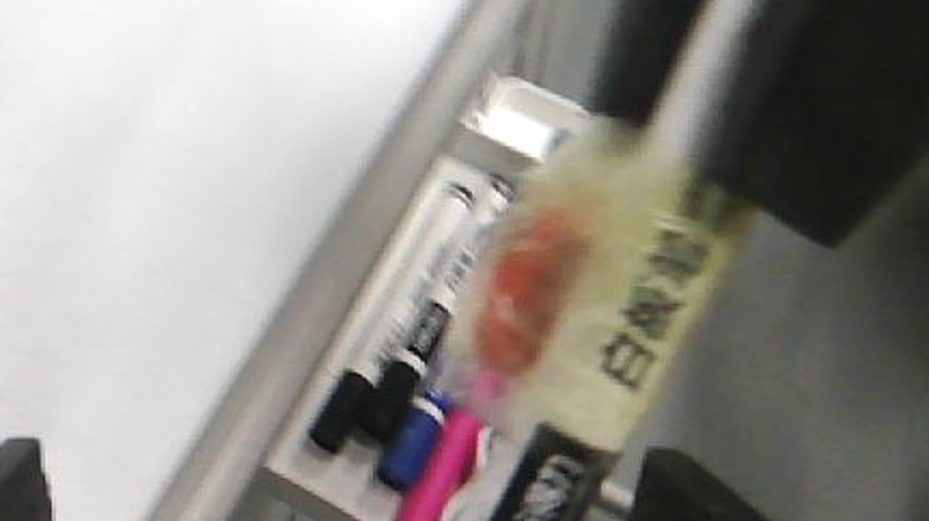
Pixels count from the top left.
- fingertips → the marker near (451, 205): 39.1 centimeters
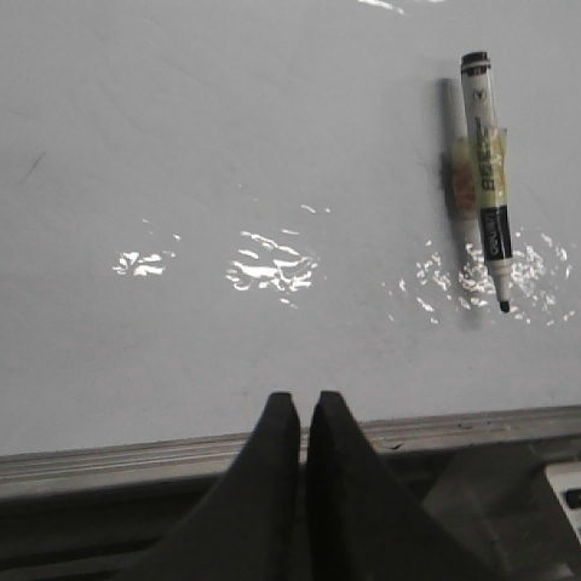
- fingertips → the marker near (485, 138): 22.8 centimeters
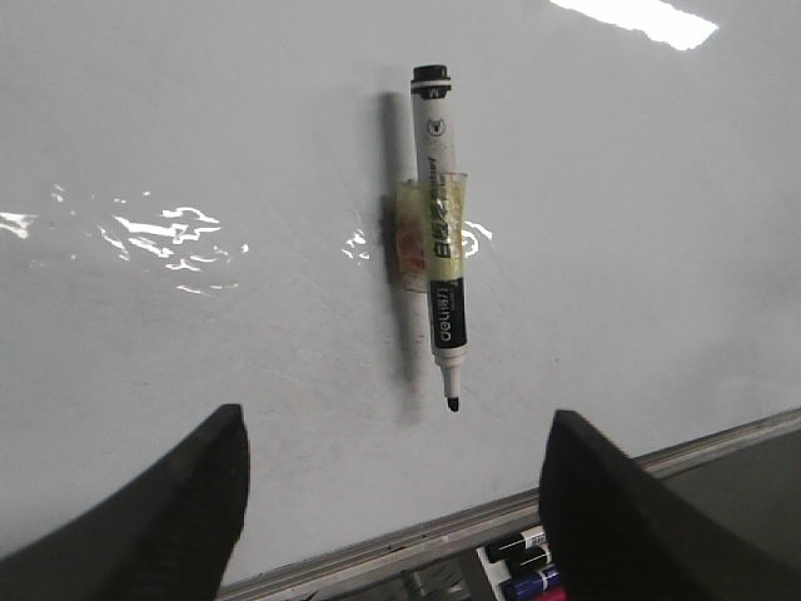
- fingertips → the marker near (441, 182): 13.4 centimeters
